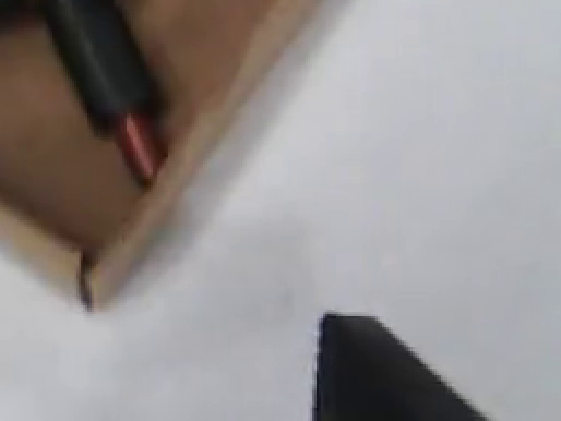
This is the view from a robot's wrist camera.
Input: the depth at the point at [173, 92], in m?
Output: Around 0.263 m.
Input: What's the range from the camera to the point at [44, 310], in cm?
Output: About 24.3 cm.
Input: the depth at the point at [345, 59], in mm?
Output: About 276 mm from the camera.
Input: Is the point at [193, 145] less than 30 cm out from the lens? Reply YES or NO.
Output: YES
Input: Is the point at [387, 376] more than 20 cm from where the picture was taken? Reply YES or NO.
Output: NO
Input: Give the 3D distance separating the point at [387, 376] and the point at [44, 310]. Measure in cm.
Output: 15.2 cm
